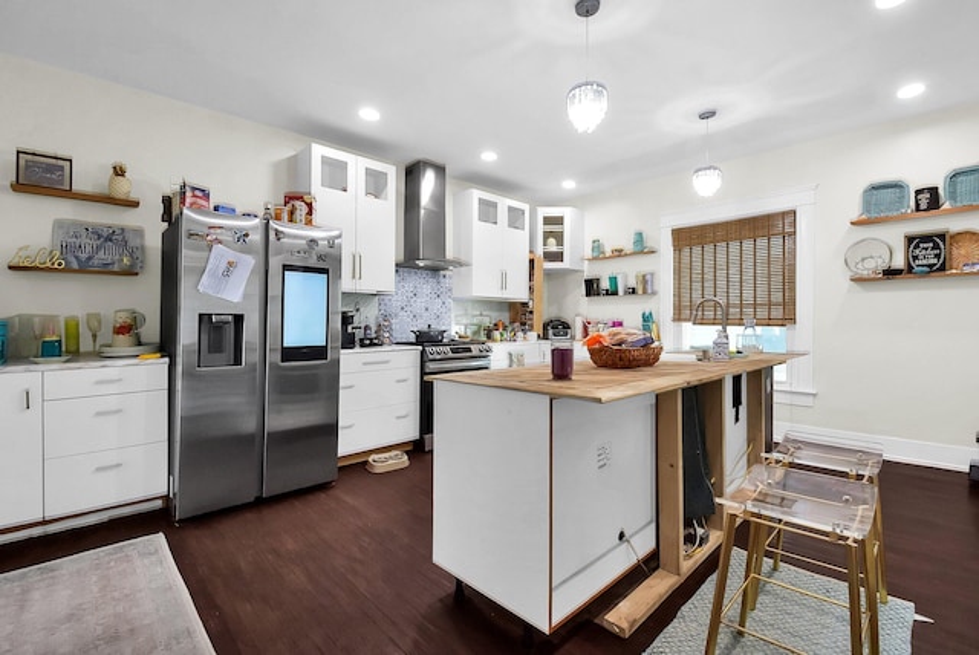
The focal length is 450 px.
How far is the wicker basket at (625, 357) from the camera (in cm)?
203.9
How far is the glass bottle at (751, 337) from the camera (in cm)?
298.6
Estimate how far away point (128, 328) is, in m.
2.818
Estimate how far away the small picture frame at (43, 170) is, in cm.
277.7
